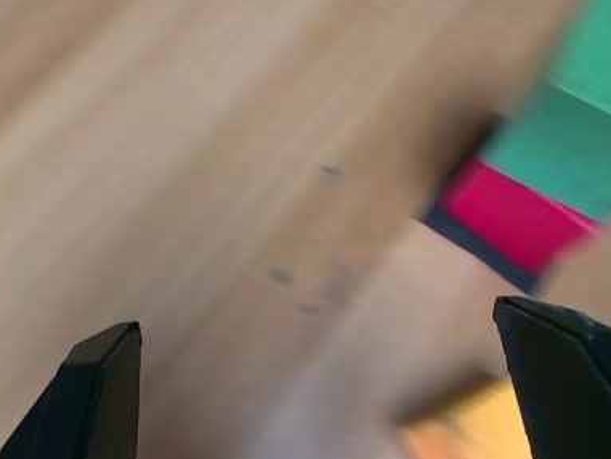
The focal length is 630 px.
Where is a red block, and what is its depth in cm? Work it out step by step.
Pixel: (528, 227)
Endpoints: (451, 187), (565, 248)
Size in pixels = √((565 - 451)² + (248 - 187)²) = 129 px
Actual size ≈ 4.0 cm
Distance = focal length · actual size / size in pixels = 630 · 4.0 / 129 = 19.5 cm
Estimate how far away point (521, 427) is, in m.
0.166
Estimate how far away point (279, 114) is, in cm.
23.1
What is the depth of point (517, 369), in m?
0.112
